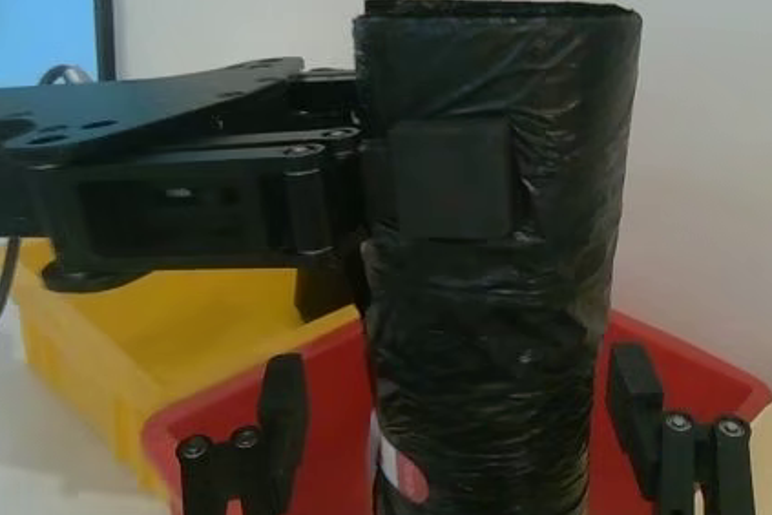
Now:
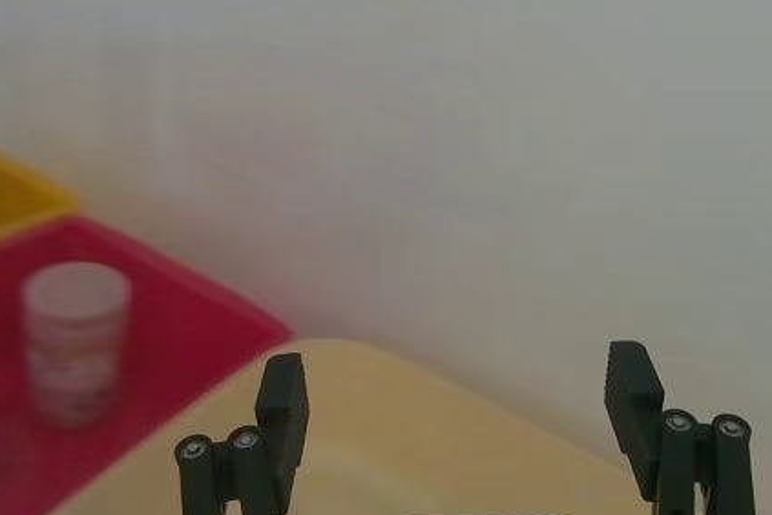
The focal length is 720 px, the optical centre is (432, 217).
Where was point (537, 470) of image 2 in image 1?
out of view
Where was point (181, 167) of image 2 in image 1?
hidden
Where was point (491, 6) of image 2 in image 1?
out of view
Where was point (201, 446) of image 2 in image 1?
on the gripper
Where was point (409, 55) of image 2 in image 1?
out of view
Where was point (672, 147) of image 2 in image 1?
out of view
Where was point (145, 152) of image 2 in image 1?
hidden
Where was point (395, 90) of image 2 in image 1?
out of view
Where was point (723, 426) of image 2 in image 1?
on the gripper
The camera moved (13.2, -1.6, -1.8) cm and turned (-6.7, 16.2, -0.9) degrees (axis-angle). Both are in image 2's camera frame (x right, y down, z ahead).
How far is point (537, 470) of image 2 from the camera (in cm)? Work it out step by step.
Same point in image 1: out of view, so can't triangulate
Depth by eye ≈ 37.0 cm
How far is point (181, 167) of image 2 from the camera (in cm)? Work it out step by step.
Same point in image 1: hidden, so can't triangulate
Depth by eye ≈ 48.8 cm
